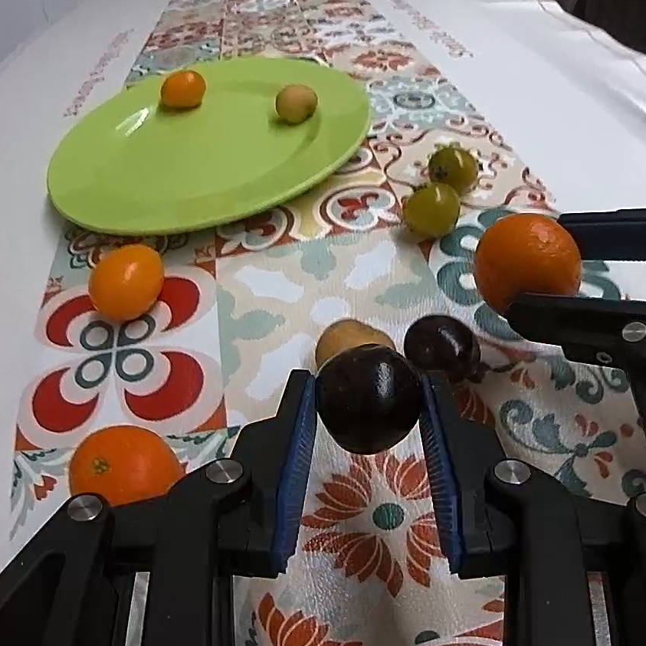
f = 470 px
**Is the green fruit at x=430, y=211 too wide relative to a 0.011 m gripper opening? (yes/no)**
yes

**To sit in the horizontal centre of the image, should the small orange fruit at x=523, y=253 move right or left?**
left

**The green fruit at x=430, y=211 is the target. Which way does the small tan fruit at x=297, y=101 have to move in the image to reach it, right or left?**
right

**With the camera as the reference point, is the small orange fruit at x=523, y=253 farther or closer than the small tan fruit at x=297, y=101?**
closer

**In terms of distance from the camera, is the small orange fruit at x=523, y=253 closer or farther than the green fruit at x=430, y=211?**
closer

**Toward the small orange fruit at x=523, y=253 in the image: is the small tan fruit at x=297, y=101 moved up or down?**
down

